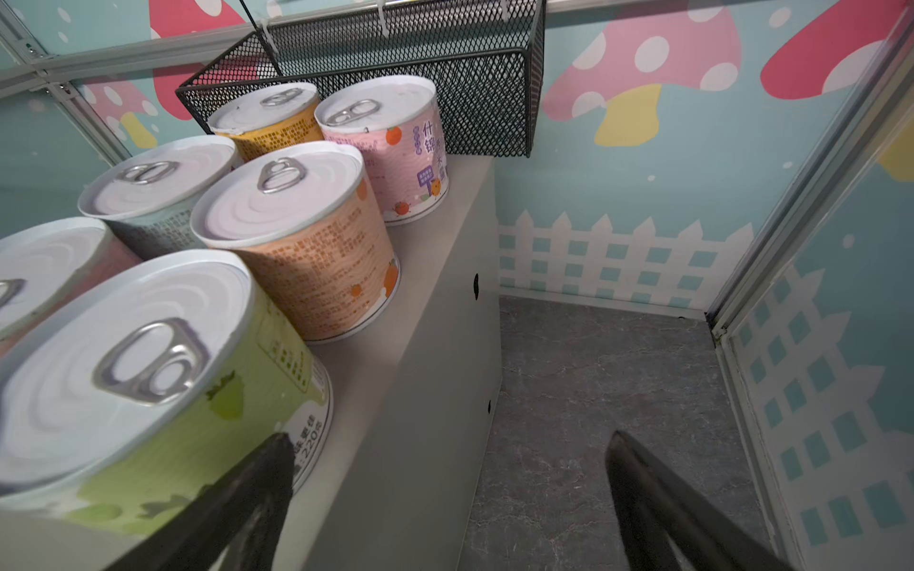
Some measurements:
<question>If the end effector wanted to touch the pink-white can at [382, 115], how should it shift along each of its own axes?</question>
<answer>3.6 centimetres to the left, 8.0 centimetres up and 14.0 centimetres forward.</answer>
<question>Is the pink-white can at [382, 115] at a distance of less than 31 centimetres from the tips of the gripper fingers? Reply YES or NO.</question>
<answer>YES.</answer>
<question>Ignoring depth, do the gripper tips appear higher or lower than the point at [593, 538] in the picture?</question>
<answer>Higher.</answer>
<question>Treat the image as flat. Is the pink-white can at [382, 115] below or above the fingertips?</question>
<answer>Above.</answer>
